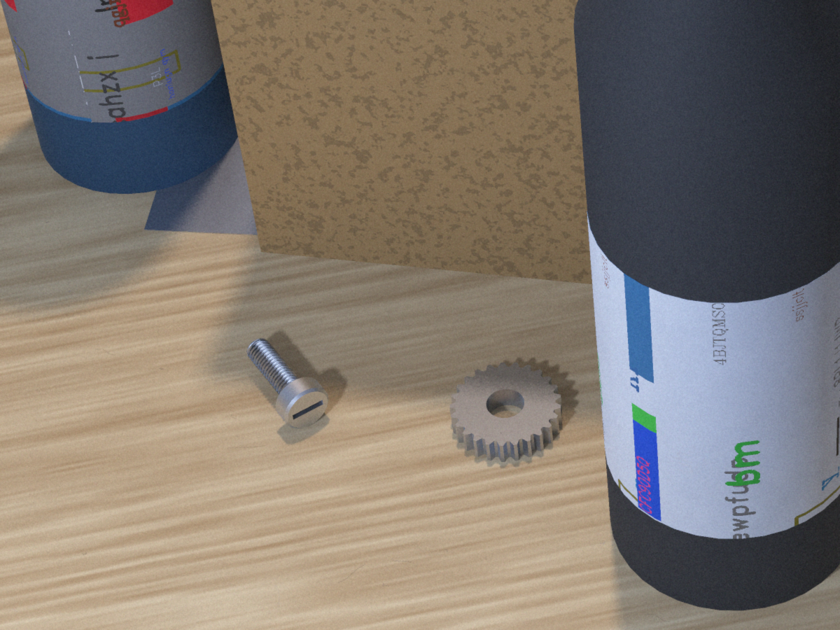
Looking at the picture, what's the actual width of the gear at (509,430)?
4.1 centimetres
